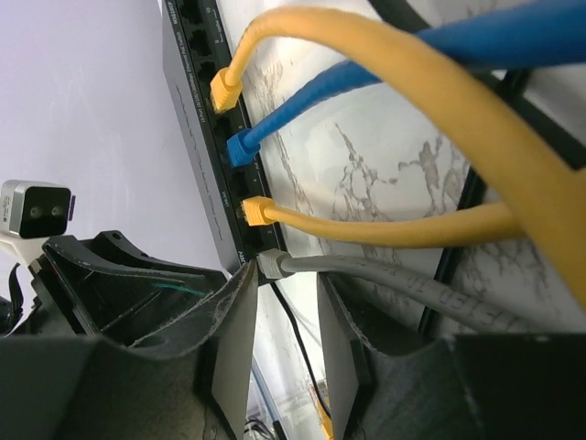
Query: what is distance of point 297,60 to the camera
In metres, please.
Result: 0.117 metres
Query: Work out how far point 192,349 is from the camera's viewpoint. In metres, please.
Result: 0.062 metres
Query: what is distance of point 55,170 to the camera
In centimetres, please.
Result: 46.9 centimetres
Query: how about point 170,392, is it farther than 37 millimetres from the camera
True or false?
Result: True
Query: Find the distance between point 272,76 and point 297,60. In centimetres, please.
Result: 2.7 centimetres
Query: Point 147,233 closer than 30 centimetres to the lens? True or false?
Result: False
